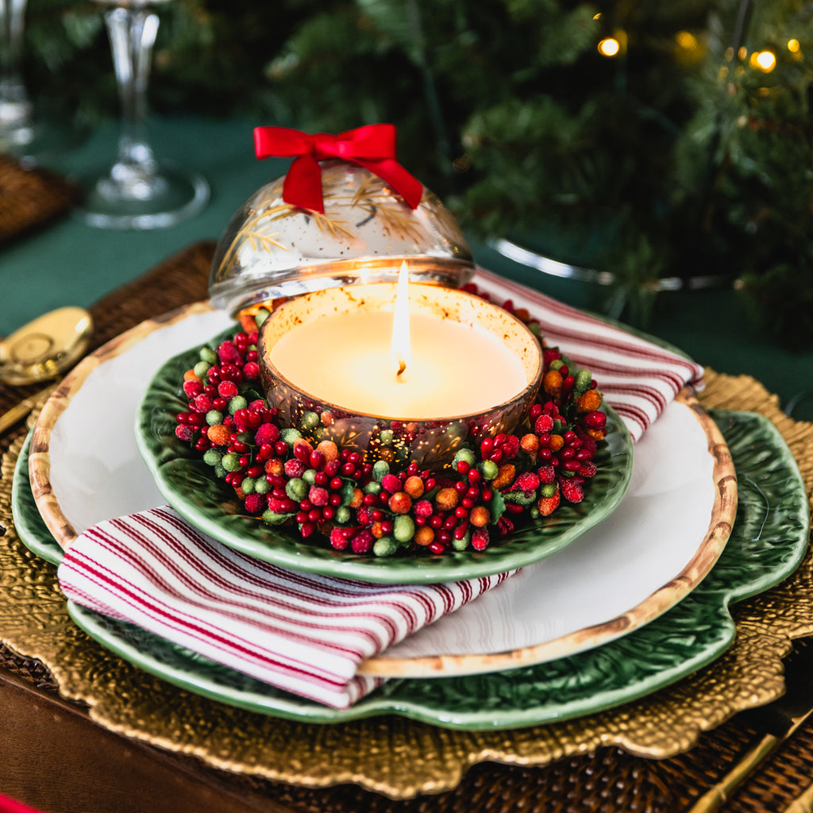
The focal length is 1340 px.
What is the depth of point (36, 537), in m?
0.518
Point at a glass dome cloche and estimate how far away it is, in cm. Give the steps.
Pixel: (333, 242)
Opposite edges: (213, 257), (458, 228)
Apparent size = sqrt((458 - 213)**2 + (257 - 228)**2) = 247 px
Real size ~ 10.6 cm
Distance = focal length * real size / apparent size = 1340 * 10.6 / 247 = 57.5 cm
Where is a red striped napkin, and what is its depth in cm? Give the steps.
Pixel: (312, 606)
Opposite edges: (161, 635), (687, 362)
Apparent size = sqrt((687 - 161)**2 + (635 - 362)**2) = 593 px
Real size ~ 21.4 cm
Distance = focal length * real size / apparent size = 1340 * 21.4 / 593 = 48.4 cm
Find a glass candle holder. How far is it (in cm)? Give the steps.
Pixel: (367, 379)
Opposite edges: (260, 363), (538, 379)
Apparent size = sqrt((538 - 260)**2 + (379 - 363)**2) = 278 px
Real size ~ 12.2 cm
Distance = focal length * real size / apparent size = 1340 * 12.2 / 278 = 58.8 cm
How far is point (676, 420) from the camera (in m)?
0.603
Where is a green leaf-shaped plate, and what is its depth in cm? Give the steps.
Pixel: (555, 679)
Opposite edges: (123, 656), (806, 548)
Apparent size = sqrt((806 - 123)**2 + (656 - 548)**2) = 691 px
Real size ~ 24.5 cm
Distance = focal length * real size / apparent size = 1340 * 24.5 / 691 = 47.5 cm
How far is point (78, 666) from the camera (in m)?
0.473
